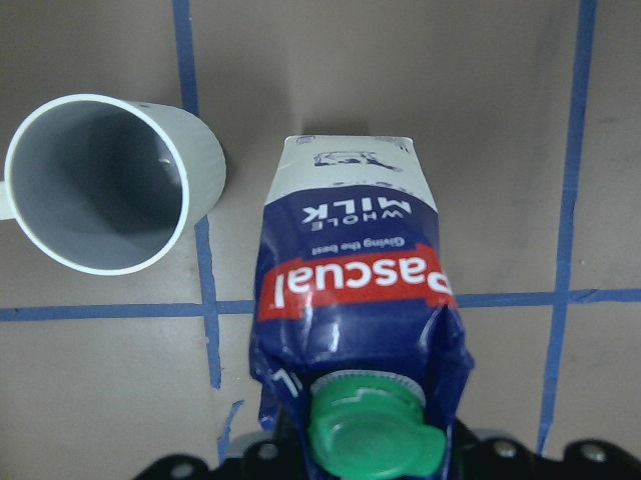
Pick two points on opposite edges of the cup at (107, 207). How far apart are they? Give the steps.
Physical size ≈ 8.1 cm
Edges: (97, 274), (125, 101)
Size in the image = √((125 − 97)² + (274 − 101)²) = 175 px
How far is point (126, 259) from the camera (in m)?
0.23
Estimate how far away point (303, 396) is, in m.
0.12
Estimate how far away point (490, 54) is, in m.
0.28
